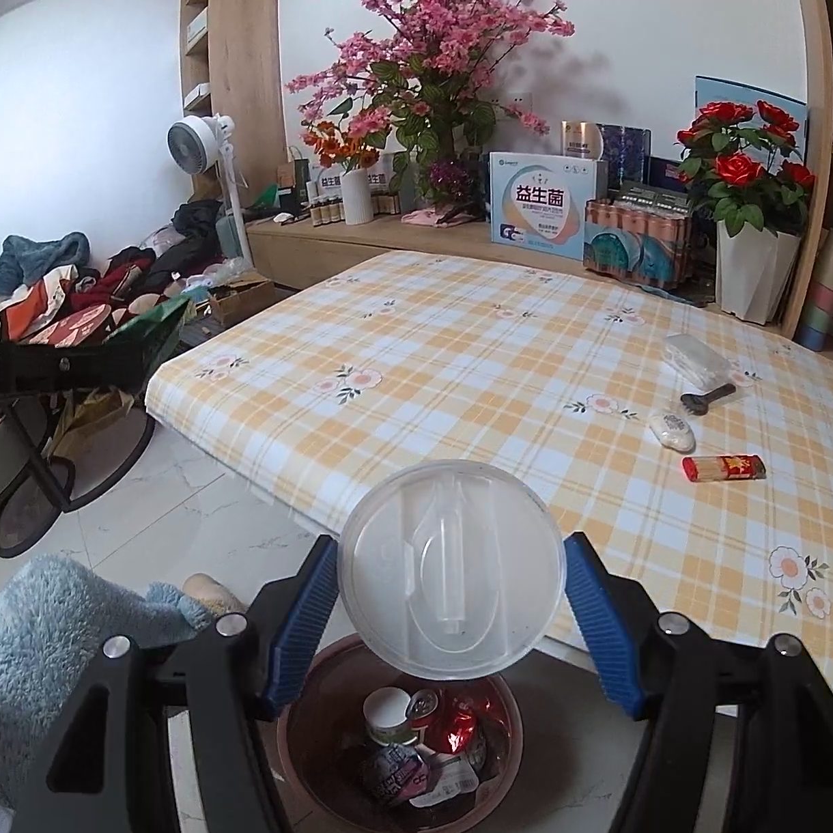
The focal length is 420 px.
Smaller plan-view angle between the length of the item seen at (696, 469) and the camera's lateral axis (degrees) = 7
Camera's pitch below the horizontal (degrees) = 37
